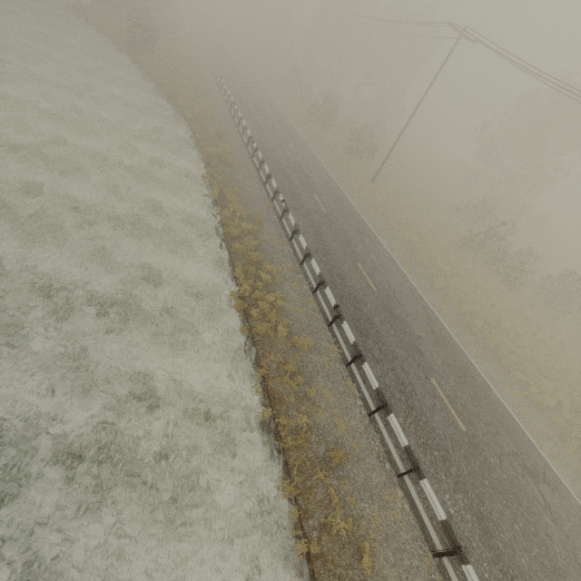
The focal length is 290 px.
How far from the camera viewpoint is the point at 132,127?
20828 mm

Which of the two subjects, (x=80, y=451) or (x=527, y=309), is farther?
(x=527, y=309)

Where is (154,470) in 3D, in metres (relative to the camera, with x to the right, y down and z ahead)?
(-3.73, 4.95, 7.98)

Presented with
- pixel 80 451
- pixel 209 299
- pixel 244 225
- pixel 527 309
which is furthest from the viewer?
pixel 527 309

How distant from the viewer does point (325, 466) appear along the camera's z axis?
355 inches

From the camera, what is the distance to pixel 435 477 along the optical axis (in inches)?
384

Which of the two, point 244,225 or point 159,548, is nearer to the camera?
point 159,548

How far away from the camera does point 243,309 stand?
40.9 ft

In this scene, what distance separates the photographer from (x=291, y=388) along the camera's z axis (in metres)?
10.3

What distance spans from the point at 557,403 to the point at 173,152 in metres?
27.7

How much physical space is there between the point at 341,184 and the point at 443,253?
10.2 meters

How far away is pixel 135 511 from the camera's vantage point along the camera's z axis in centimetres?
730

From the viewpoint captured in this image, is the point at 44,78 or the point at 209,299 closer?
the point at 209,299

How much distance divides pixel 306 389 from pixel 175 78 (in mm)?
33637

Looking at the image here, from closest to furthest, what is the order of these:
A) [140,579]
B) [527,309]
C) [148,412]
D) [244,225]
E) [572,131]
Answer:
[140,579] < [148,412] < [244,225] < [527,309] < [572,131]

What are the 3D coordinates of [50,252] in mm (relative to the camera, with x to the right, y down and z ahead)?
(-9531, -1495, 11531)

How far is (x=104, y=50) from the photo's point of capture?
2966cm

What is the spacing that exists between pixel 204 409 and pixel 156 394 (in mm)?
1605

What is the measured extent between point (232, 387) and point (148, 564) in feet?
15.7

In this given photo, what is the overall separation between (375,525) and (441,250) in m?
20.3

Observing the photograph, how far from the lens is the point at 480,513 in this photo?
370 inches
